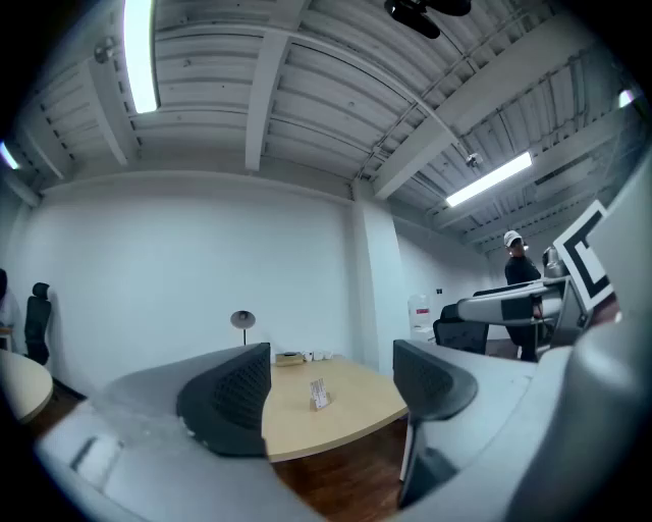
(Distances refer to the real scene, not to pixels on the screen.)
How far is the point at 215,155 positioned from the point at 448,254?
14.285ft

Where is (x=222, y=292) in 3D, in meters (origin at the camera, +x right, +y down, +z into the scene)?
(-0.925, 0.243, 1.168)

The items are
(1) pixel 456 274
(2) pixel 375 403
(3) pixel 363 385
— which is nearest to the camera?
(2) pixel 375 403

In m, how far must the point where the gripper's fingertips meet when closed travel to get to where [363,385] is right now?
0.924

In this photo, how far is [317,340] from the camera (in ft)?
4.611

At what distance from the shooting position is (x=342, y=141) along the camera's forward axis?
4.785 feet

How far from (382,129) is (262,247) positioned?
1.794 metres

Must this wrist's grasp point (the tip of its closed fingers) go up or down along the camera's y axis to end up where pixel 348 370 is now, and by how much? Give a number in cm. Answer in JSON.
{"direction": "down", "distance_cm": 72.4}

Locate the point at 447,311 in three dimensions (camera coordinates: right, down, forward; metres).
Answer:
(1.076, 0.433, 1.174)

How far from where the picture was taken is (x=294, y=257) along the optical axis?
1526 mm

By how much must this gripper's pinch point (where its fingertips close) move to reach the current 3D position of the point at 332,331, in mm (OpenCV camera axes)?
(22, 634, 1378)

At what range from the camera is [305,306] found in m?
1.443

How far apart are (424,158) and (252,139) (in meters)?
1.714

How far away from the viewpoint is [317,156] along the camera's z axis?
1.650 meters

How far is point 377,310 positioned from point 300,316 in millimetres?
767

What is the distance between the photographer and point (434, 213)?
2.728m

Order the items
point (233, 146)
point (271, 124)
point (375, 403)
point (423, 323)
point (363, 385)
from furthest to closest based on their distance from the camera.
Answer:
point (423, 323) → point (233, 146) → point (271, 124) → point (363, 385) → point (375, 403)

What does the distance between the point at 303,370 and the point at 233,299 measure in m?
0.822

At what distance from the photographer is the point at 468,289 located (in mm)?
2997

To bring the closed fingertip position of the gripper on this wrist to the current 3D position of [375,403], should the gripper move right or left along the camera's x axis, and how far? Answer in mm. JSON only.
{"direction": "right", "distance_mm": 205}

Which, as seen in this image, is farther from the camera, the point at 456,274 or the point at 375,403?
the point at 456,274

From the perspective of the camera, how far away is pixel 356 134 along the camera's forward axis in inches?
54.55

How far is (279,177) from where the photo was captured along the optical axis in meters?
1.577

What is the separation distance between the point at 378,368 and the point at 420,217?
8.451ft

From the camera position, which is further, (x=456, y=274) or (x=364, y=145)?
(x=456, y=274)

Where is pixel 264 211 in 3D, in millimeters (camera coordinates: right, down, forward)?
(-686, -553, 1505)

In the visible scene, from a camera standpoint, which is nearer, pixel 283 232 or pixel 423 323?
pixel 283 232
